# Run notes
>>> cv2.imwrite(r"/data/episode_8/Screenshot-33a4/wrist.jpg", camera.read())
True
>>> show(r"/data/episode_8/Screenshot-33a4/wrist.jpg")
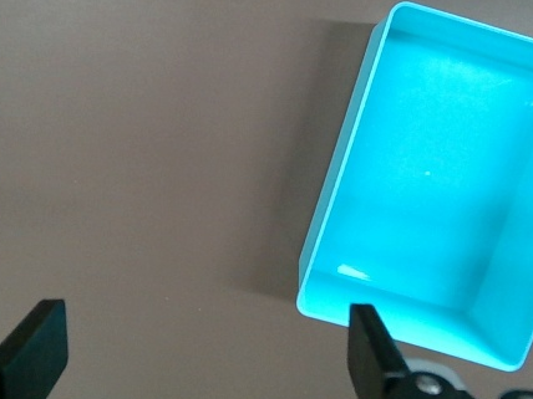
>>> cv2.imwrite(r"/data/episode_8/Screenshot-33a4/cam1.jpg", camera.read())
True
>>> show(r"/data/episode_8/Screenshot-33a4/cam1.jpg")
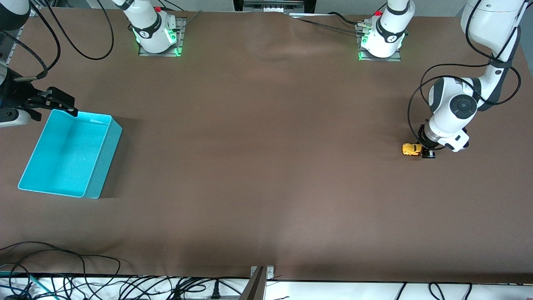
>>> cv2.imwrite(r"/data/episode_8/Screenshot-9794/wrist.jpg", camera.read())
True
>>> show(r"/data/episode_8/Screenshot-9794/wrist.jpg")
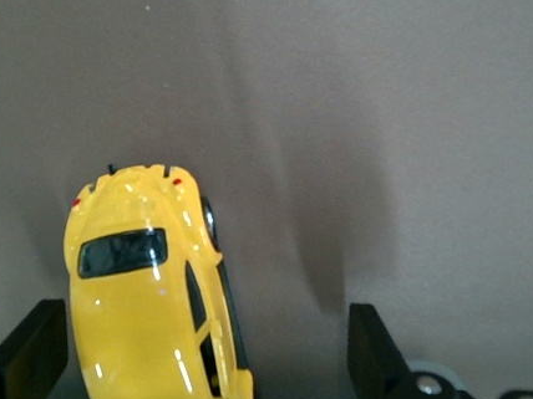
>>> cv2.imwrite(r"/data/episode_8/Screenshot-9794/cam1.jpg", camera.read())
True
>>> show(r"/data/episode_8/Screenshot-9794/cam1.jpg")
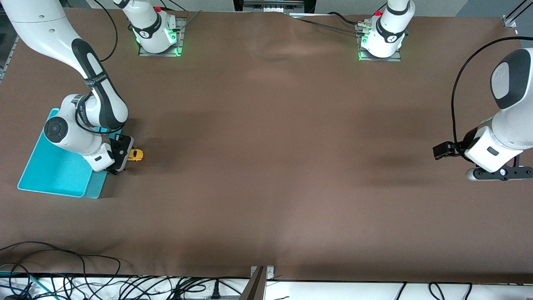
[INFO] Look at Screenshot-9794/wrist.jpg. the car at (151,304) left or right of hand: left
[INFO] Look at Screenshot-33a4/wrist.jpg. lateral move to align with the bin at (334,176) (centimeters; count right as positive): 10.8
